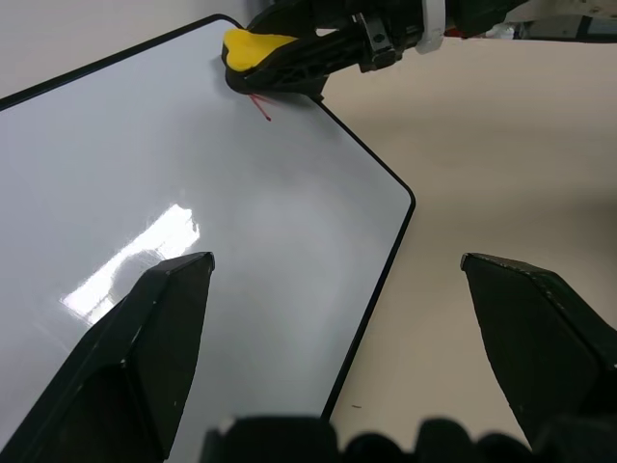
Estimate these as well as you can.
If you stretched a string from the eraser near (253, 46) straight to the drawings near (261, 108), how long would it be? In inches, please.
roughly 1.5 in
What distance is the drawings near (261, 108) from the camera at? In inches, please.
roughly 10.0 in
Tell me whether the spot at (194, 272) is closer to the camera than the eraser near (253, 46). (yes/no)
yes
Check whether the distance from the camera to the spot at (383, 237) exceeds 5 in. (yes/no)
yes
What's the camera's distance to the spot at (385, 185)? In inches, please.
roughly 11.7 in
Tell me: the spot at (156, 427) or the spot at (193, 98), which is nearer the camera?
the spot at (156, 427)
